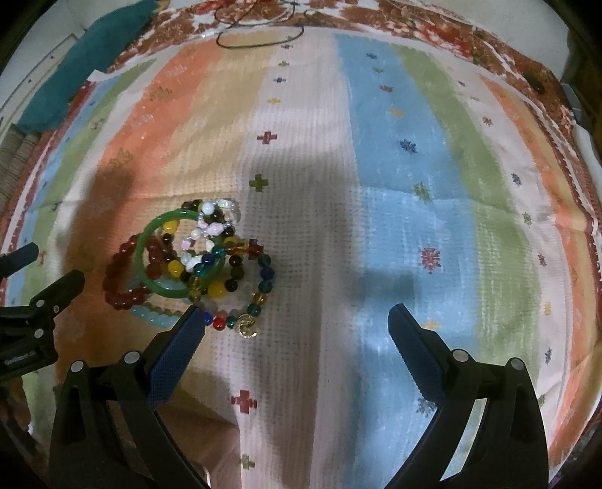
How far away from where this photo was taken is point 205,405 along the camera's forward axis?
0.13m

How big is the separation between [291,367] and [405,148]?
22.1cm

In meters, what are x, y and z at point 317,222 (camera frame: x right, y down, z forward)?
(0.013, -0.018, 0.175)

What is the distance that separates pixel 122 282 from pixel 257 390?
149mm

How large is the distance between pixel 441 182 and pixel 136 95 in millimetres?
465

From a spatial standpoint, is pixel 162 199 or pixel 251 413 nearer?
pixel 251 413

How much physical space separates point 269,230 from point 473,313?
0.610 ft

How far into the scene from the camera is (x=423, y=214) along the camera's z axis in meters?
0.18

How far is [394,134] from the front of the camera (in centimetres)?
20.8

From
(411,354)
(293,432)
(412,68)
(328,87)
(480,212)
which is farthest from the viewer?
(412,68)

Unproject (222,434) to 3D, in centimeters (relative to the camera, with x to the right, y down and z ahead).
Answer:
(-5.8, 14.1, 12.3)

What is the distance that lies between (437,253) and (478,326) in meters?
0.08

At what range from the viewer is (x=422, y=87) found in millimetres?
249

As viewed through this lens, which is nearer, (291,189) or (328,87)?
(291,189)

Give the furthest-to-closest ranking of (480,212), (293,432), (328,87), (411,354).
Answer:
(328,87) → (480,212) → (293,432) → (411,354)

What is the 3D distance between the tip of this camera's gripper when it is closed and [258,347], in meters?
0.05

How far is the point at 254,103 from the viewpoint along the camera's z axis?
22.7 centimetres

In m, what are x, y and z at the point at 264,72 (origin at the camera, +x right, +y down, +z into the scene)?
(-0.049, -0.240, 0.252)

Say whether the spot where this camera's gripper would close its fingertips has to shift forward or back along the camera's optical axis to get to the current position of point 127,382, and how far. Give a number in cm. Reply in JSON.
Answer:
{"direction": "back", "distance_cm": 8.0}

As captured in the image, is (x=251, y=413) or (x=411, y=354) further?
(x=251, y=413)

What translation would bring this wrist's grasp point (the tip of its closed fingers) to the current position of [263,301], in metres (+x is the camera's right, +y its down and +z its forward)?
(-0.027, 0.002, 0.029)

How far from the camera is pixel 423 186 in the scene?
18.5 cm

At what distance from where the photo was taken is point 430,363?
6.6 cm

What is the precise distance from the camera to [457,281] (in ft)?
0.52

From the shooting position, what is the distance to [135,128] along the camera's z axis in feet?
0.74

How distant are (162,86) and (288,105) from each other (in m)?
0.23

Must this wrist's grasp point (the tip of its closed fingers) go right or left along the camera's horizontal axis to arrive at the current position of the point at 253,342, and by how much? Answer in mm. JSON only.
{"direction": "left", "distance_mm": 34}
